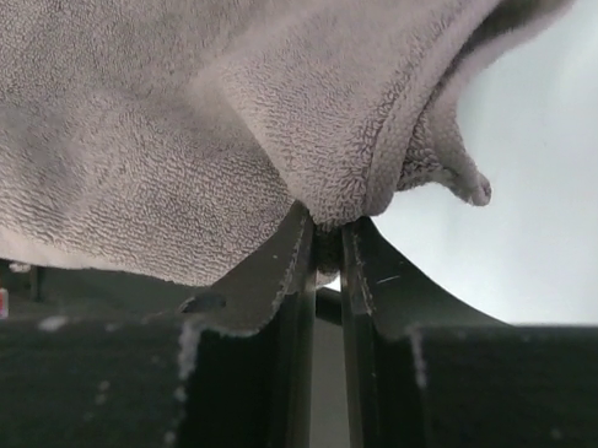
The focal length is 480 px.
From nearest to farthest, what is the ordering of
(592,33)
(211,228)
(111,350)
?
(111,350) < (211,228) < (592,33)

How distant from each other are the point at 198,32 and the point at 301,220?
12.4 centimetres

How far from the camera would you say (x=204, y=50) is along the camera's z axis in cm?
20.8

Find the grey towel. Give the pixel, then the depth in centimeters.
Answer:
[174,85], 20.5 centimeters

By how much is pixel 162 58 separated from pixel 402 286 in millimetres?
170

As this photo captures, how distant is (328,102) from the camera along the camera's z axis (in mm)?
156

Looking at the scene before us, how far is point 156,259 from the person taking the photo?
0.582 ft

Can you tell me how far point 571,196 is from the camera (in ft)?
0.838

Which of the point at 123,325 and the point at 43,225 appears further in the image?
the point at 43,225

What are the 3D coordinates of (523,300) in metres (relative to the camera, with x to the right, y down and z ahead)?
(0.132, 0.044, 0.272)

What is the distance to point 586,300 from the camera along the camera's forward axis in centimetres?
25.7

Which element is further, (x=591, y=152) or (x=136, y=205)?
(x=591, y=152)

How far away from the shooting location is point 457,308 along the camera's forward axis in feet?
0.259

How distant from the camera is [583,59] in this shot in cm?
24.6

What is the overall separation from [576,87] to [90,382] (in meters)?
0.285

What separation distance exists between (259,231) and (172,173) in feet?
0.135

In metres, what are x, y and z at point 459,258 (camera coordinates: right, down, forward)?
(0.098, 0.020, 0.285)

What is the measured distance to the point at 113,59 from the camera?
213 mm
